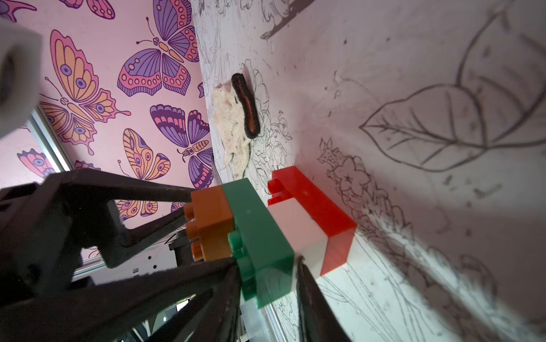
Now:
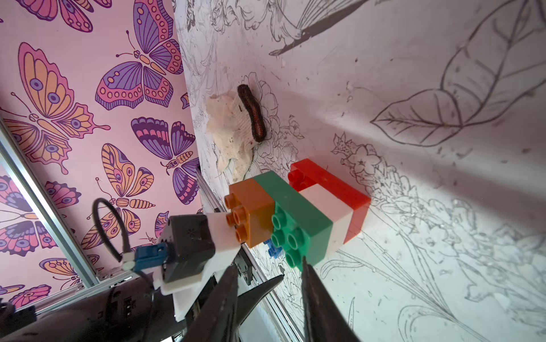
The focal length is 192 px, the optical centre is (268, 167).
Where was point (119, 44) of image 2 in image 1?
[139, 31]
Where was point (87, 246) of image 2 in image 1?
hidden
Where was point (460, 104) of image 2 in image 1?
[487, 111]
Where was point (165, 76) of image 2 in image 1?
[183, 64]
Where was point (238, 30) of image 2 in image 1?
[235, 11]
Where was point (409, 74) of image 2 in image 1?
[411, 61]
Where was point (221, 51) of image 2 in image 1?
[223, 36]
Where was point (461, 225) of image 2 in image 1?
[473, 295]
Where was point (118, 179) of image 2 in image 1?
[138, 162]
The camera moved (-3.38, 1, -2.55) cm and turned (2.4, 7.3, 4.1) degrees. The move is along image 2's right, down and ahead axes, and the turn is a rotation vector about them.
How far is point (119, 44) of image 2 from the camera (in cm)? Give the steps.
Same point in image 1: (139, 31)
Lens distortion: small, but non-square pixels can throw off triangulation
Depth ≈ 45.5 cm
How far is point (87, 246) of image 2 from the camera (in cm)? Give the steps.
Same point in image 1: hidden, so can't triangulate
Depth ≈ 58.5 cm
